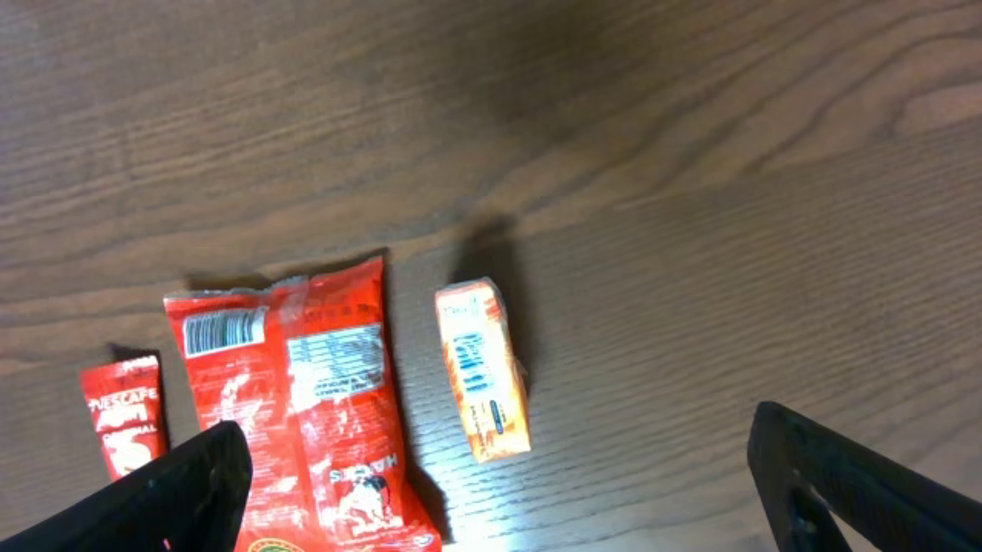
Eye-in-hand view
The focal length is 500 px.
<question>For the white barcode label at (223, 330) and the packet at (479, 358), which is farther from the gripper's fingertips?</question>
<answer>white barcode label</answer>
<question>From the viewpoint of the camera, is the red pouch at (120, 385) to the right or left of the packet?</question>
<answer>left</answer>
